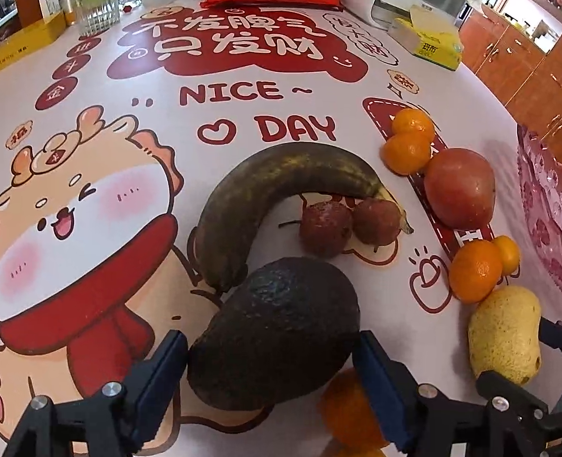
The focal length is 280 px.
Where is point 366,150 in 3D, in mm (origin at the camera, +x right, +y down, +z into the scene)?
(73, -68, 221)

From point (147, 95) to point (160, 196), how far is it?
0.12 m

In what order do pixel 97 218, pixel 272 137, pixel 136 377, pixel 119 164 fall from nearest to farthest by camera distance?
pixel 136 377
pixel 97 218
pixel 119 164
pixel 272 137

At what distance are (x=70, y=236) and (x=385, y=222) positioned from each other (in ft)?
0.64

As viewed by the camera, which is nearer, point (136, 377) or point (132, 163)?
point (136, 377)

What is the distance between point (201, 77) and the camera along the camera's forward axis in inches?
9.19

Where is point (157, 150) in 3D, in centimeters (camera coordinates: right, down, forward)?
(-8.8, -5.9, 18.0)

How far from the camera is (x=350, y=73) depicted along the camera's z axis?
0.29 m

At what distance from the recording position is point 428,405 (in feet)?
0.19

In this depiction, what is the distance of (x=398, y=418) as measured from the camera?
0.06 metres

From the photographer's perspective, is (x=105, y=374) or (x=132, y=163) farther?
(x=132, y=163)

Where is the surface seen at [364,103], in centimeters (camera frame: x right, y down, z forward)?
(8.8, -13.3, 26.0)

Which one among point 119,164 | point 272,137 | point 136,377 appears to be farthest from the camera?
point 272,137

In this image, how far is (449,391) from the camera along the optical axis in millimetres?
137

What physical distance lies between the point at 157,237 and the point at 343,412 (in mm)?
135

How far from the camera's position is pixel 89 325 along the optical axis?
117 mm

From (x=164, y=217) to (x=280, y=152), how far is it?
7.9 cm

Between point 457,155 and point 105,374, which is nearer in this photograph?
point 105,374

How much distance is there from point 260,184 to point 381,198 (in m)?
0.08

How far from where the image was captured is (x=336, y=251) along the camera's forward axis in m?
0.15

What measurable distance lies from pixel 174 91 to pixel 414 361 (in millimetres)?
286

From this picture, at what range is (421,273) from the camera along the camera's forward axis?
175 millimetres

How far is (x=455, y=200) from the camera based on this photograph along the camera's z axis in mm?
167
